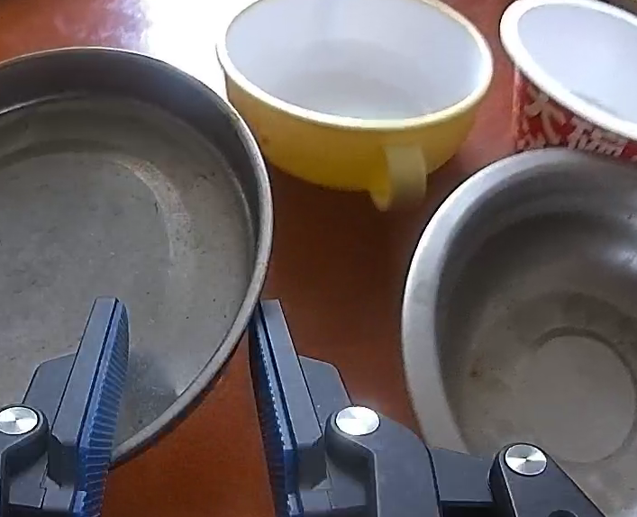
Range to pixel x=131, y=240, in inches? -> The camera is 5.6 in from pixel x=131, y=240.
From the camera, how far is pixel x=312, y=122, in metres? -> Close to 0.178 m.
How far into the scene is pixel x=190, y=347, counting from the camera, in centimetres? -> That's 12.7 cm.
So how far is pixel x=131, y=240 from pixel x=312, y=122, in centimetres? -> Best guess: 7.1 cm.
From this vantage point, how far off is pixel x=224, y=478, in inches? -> It's 6.0 in away.
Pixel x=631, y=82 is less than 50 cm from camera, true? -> yes
